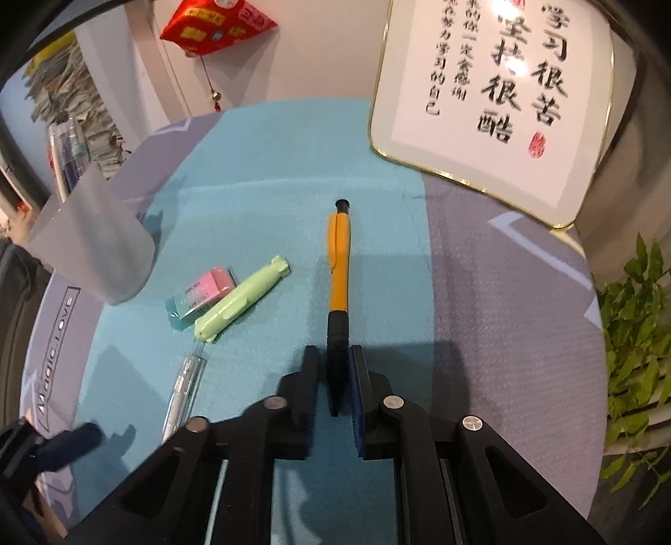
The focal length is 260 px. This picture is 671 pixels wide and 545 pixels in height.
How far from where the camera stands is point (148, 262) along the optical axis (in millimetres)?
164

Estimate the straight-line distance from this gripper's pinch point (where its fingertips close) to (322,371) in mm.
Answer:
10

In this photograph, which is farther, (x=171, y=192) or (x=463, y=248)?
(x=171, y=192)

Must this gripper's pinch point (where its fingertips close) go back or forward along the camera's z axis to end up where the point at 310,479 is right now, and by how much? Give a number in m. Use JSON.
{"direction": "back", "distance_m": 0.029}

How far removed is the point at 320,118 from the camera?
0.24m

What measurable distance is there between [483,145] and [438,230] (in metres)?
0.08

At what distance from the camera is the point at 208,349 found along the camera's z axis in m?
0.14

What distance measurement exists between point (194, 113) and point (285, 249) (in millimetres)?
640

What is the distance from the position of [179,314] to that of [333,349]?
0.310 ft

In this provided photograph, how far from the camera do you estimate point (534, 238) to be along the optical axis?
5.97 inches

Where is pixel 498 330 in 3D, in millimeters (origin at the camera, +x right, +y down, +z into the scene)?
(95, 26, 126)

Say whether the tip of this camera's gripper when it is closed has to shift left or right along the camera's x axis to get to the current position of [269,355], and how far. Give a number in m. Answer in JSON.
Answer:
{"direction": "left", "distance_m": 0.035}

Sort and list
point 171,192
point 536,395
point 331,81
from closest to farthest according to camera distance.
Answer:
point 536,395
point 171,192
point 331,81

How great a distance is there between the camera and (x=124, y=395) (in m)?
0.12

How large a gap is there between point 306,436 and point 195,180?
9.60 inches

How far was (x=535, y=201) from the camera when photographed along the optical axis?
0.493ft

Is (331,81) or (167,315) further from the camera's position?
(331,81)

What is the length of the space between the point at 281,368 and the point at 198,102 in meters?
0.68

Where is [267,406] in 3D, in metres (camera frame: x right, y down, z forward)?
(-0.022, 0.039, 0.076)

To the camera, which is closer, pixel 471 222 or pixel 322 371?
pixel 322 371

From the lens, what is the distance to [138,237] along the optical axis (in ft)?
0.50

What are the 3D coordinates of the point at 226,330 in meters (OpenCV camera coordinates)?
(-0.062, 0.026, 0.140)

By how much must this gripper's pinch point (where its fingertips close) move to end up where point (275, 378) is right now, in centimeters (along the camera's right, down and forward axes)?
(-3.1, 1.1, -0.3)

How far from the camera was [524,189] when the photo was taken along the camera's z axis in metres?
0.15

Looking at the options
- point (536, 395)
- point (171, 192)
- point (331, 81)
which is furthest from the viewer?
point (331, 81)

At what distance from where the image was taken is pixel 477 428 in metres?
0.06

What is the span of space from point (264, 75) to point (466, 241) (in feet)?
1.77
